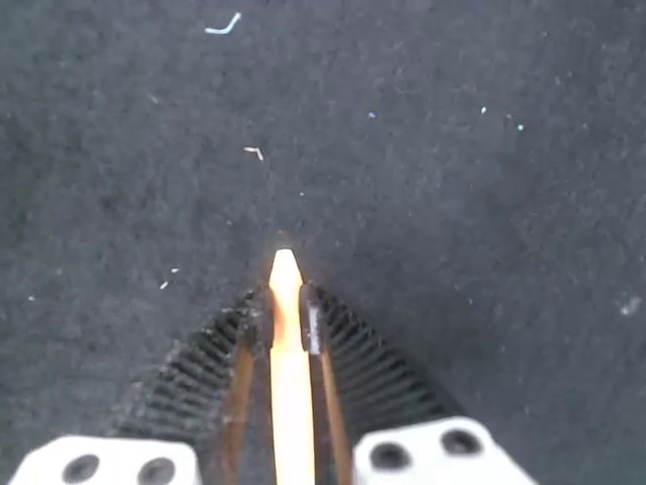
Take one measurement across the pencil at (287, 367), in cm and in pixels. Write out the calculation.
Actual size ≈ 1.1 cm
Edges: (270, 368), (309, 366)
Apparent size = √((309 - 270)² + (368 - 366)²) = 39 px
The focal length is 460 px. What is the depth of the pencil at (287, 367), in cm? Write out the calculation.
Depth = focal length × actual size / apparent size = 460 × 1.1 / 39 = 13.0 cm
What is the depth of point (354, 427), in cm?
8.3
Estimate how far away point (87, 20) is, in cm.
10.3
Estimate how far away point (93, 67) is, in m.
0.106
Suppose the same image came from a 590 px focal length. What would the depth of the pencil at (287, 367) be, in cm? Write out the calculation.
Depth = focal length × actual size / apparent size = 590 × 1.1 / 39 = 16.6 cm
